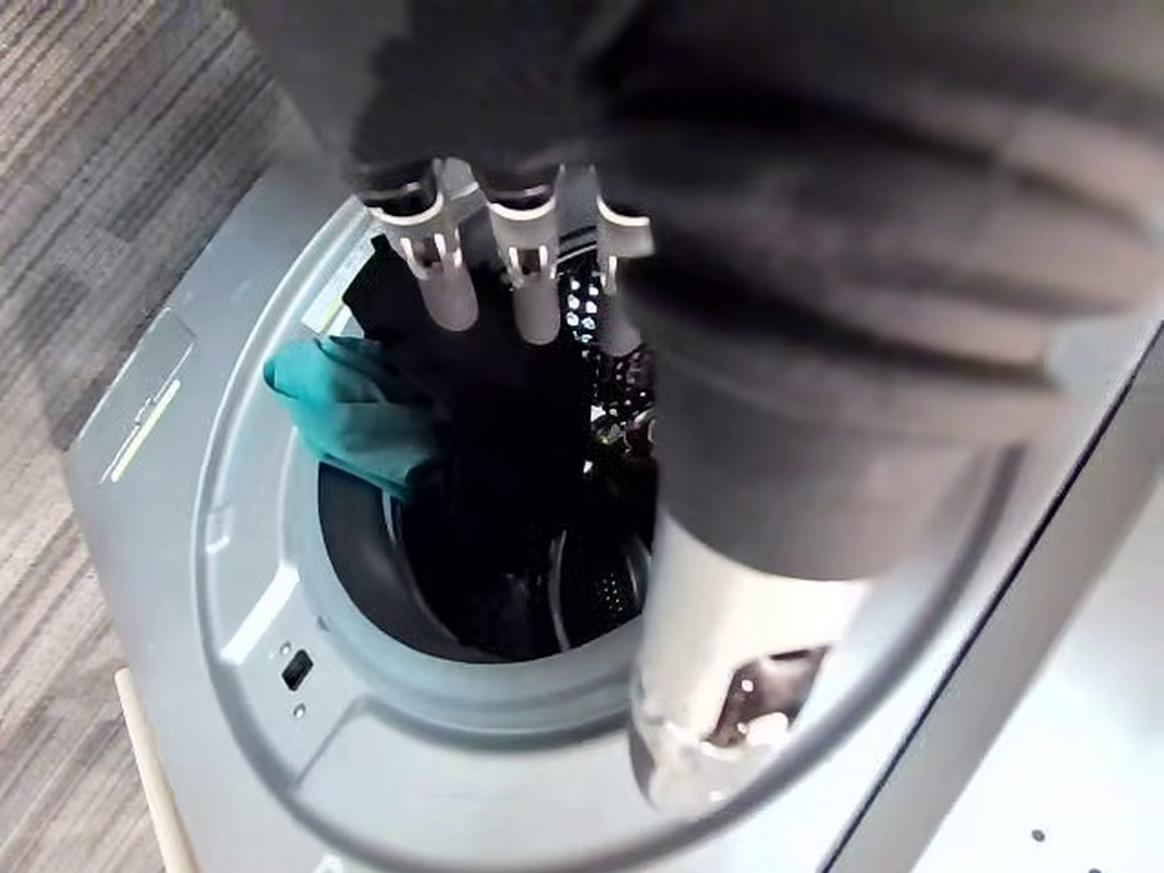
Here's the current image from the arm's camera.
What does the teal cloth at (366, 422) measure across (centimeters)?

6.9 cm

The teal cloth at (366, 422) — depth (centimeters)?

33.7 cm

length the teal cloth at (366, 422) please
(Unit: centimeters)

11.2 cm

